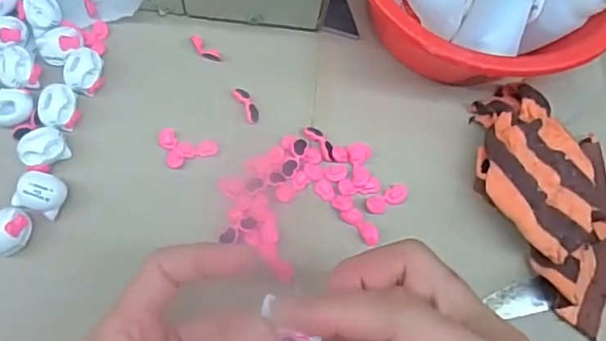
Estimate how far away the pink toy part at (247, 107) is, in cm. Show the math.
Edge pixels: (235, 87), (255, 123)
Real size ≈ 2.4 cm
Size in the image = √((255 − 235)² + (123 − 87)²) = 41 px
Focal length ≈ 580 px
Distance = focal length × real size ÷ size in the image = 580 × 2.4 ÷ 41 = 34.0 cm
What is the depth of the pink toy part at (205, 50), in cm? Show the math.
Edge pixels: (190, 37), (221, 61)
Real size ≈ 2.4 cm
Size in the image = √((221 − 190)² + (61 − 37)²) = 39 px
Distance = focal length × real size ÷ size in the image = 580 × 2.4 ÷ 39 = 35.7 cm
